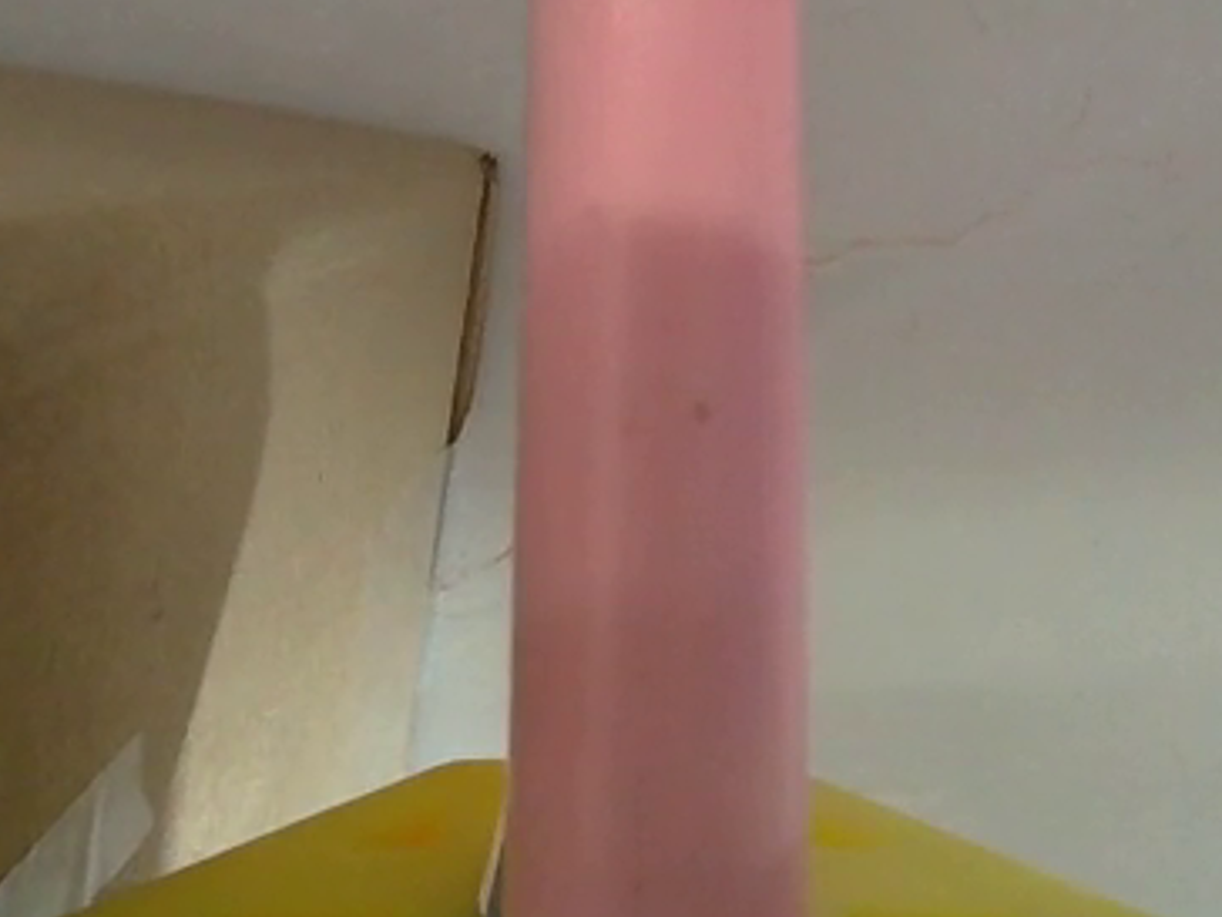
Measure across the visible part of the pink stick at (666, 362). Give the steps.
Real size ≈ 1.2 cm
Opposite edges: (525, 362), (800, 362)
Apparent size = 800 − 525 = 275 px
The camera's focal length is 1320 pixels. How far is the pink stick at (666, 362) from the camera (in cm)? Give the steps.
Depth = focal length × real size ÷ apparent size = 1320 × 1.2 ÷ 275 = 5.8 cm
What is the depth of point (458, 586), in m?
0.20
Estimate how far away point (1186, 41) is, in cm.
17.8
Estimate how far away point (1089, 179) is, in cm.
18.2
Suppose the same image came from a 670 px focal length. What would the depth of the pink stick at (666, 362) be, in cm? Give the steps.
Depth = focal length × real size ÷ apparent size = 670 × 1.2 ÷ 275 = 2.9 cm
